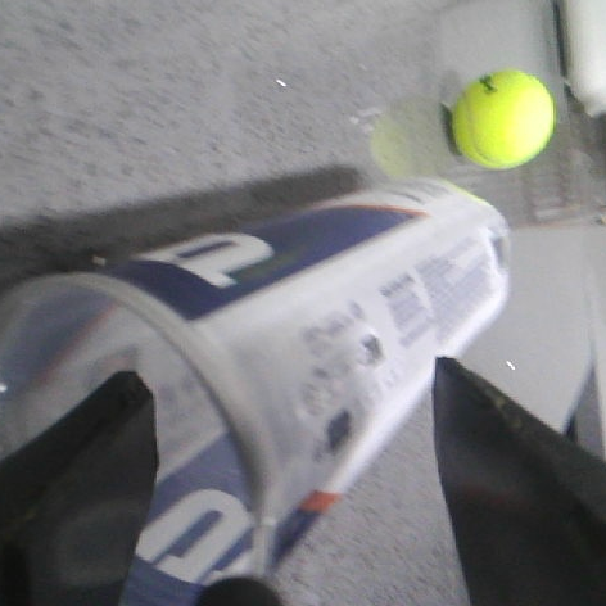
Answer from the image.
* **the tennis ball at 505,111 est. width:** 6 centimeters
